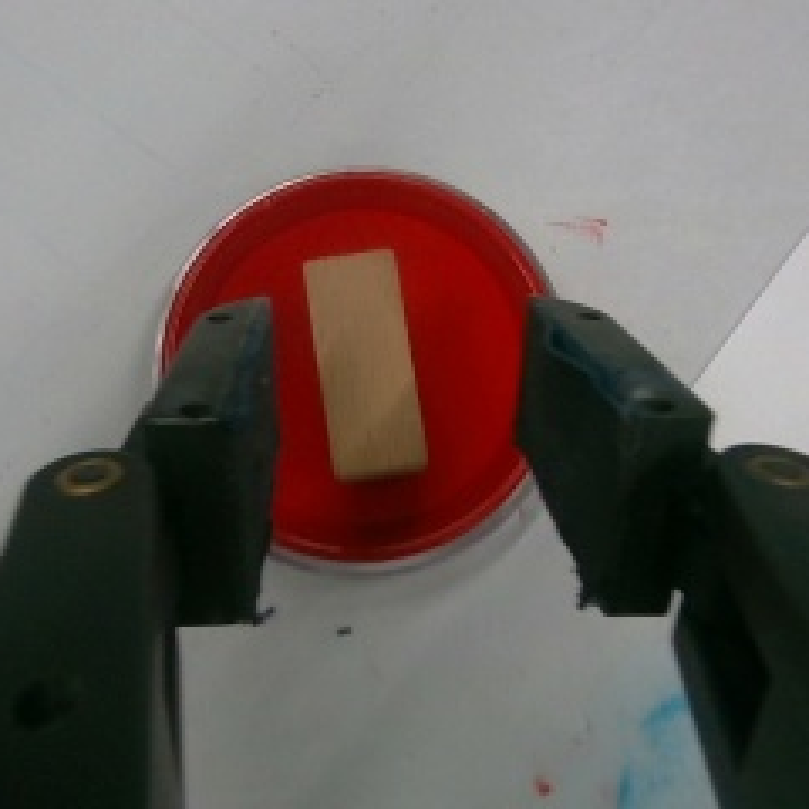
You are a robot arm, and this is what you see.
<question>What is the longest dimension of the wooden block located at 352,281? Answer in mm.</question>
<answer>about 36 millimetres</answer>
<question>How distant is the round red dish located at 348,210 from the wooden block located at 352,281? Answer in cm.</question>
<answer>about 3.3 centimetres</answer>
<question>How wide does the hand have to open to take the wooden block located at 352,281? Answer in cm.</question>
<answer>about 1.4 centimetres</answer>
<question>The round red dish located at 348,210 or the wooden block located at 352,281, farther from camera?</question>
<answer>the round red dish</answer>
